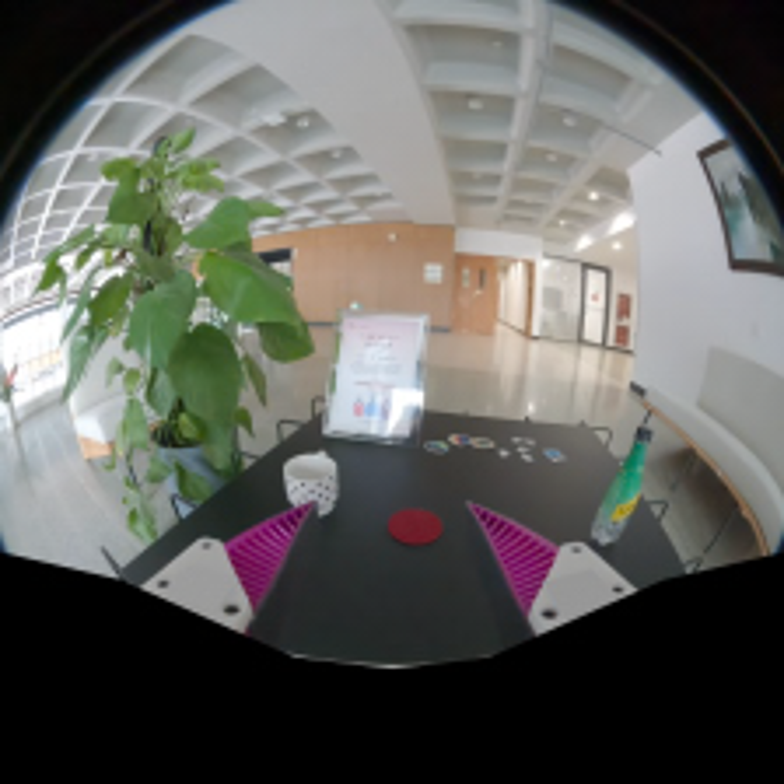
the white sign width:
22.3 cm
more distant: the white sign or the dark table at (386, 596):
the white sign
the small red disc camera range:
45.1 cm
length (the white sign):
31.3 cm
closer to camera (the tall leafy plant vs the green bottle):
the green bottle
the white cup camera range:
44.2 cm
